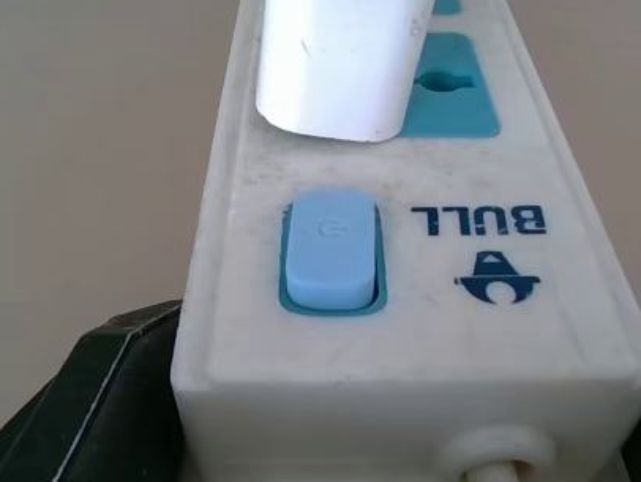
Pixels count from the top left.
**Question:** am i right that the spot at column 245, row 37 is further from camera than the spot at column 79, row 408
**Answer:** yes

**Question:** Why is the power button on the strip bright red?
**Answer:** The power button isn't red; it is light blue.

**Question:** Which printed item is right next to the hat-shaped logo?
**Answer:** The brand lettering is right next to the hat-shaped logo.

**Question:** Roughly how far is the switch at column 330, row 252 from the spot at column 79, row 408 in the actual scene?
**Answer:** 33 mm

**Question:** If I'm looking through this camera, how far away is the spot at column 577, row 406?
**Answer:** 70 mm

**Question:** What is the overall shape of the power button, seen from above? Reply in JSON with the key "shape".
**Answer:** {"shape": "rounded rectangle"}

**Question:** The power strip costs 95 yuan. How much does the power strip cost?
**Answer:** 95 yuan

